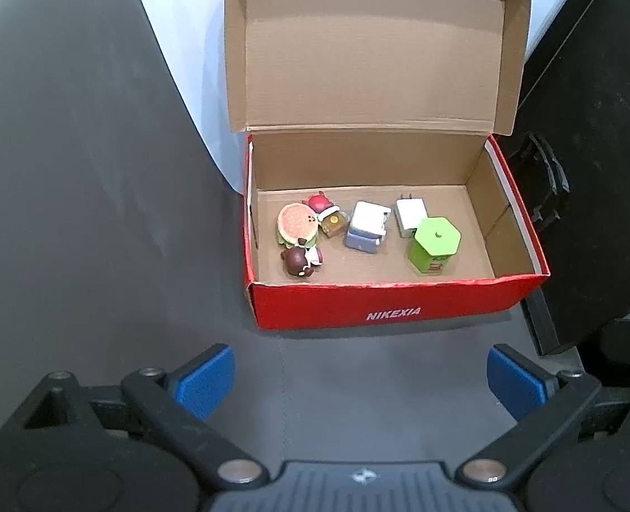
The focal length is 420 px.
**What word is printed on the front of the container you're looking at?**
NIKEXIA

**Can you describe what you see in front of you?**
An open cardboard box with a red outside sits on a grey surface with several small colourful toy-like items inside it, and blue-padded gripper fingers are at the bottom of the view.

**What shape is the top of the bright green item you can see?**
Roughly a hexagon

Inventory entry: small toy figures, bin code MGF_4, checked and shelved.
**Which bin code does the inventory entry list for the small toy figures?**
MGF_4

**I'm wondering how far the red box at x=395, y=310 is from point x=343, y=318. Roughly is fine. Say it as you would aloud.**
Fifty-seven millimetres

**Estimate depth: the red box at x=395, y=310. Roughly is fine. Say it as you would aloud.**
Four hundred forty-seven millimetres

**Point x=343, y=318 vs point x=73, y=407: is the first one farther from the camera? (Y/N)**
Y

